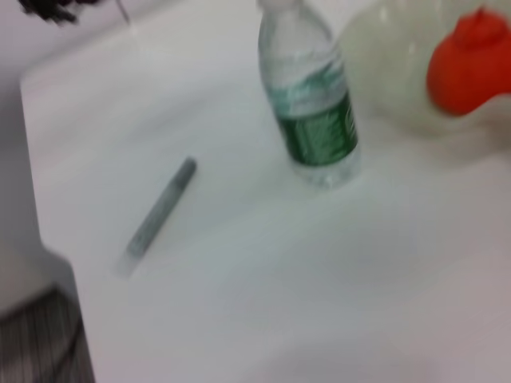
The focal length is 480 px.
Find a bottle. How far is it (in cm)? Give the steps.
Location: (300, 63)
Opposite edges: (269, 99), (345, 83)
Apparent size = sqrt((345 - 269)**2 + (99 - 83)**2) = 78 px
Real size ~ 5.4 cm
Distance from the camera = focal length * real size / apparent size = 480 * 5.4 / 78 = 33.2 cm
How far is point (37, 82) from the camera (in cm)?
69.8
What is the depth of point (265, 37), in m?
0.32
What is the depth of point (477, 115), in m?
0.34
